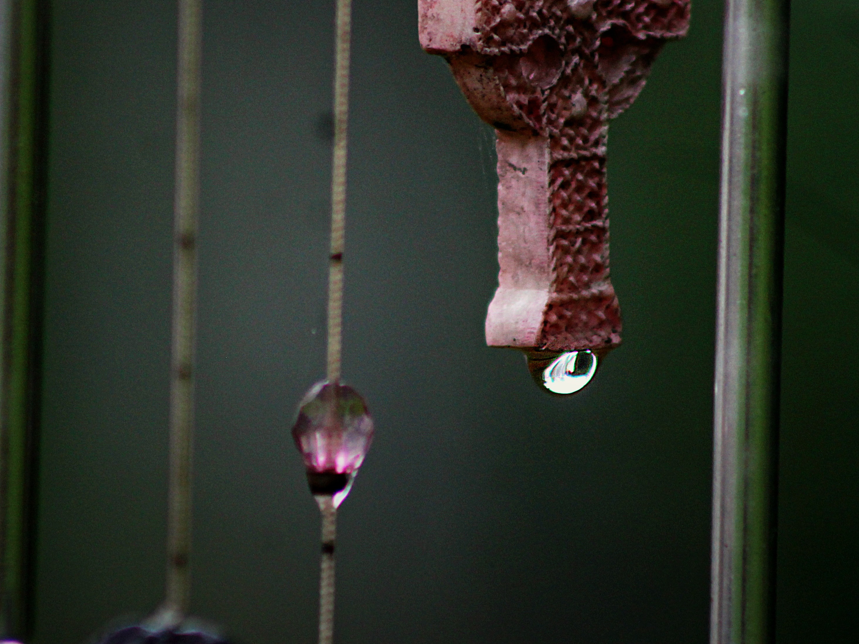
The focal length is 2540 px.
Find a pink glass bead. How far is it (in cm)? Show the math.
Position in the image: (332, 438)
Opposite edges: (333, 385), (333, 506)
Size in pixels = 506 − 385 = 121 px
Physical size ≈ 1.1 cm
Distance = focal length × physical size / size in pixels = 2540 × 1.1 / 121 = 23.1 cm
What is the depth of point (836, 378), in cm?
27.8
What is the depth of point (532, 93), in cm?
23.7
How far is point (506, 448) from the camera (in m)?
0.28
